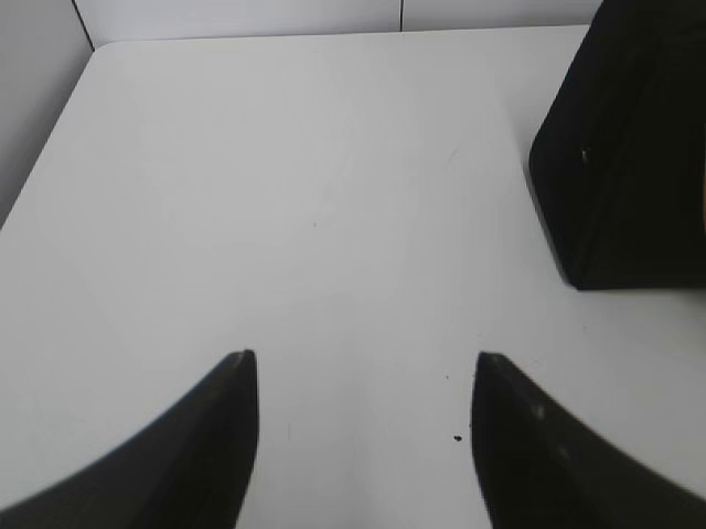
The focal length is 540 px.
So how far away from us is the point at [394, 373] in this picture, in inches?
15.1 inches
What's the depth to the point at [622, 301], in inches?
16.7 inches
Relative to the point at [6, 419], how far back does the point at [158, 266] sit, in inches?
3.4 inches
